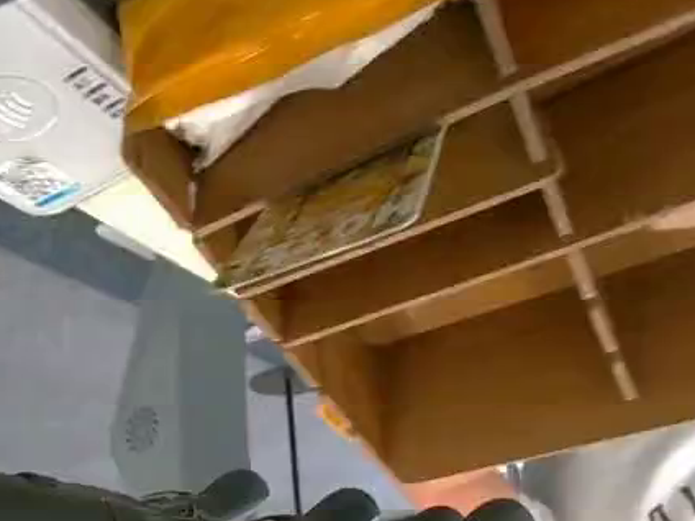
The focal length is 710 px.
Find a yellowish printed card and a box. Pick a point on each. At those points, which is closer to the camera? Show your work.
Yellowish printed card: at (343, 212), depth ≈ 17.1 cm
Box: at (677, 302), depth ≈ 25.9 cm
Compare the depths: 17.1 < 25.9
Closer to the camera: yellowish printed card
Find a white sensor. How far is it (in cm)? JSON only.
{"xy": [13, 100], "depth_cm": 23.0}
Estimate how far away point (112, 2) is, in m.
0.227
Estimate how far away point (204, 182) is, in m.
0.219
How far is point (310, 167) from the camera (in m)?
0.199
